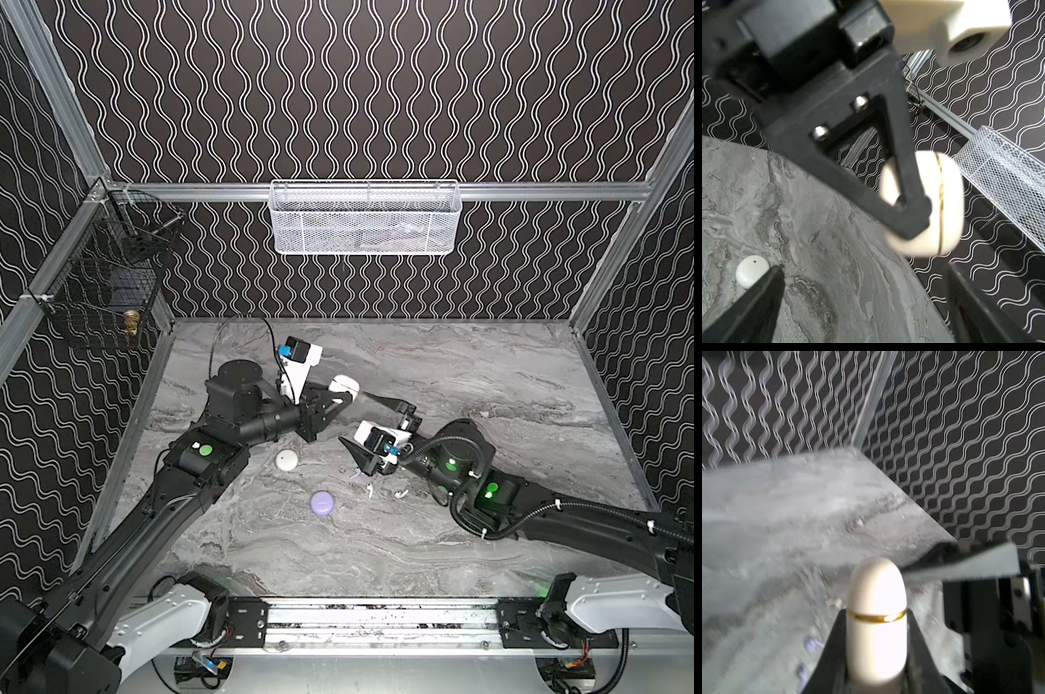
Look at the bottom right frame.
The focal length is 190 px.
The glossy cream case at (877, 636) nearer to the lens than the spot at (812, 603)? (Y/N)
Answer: Y
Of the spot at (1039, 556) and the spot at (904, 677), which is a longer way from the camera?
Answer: The spot at (1039, 556)
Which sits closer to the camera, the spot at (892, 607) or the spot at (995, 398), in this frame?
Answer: The spot at (892, 607)
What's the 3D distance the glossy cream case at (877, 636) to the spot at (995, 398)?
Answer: ~70.6 cm
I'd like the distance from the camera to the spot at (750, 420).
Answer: ~49.8 cm
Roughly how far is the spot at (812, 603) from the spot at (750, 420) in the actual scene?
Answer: ~46.0 cm
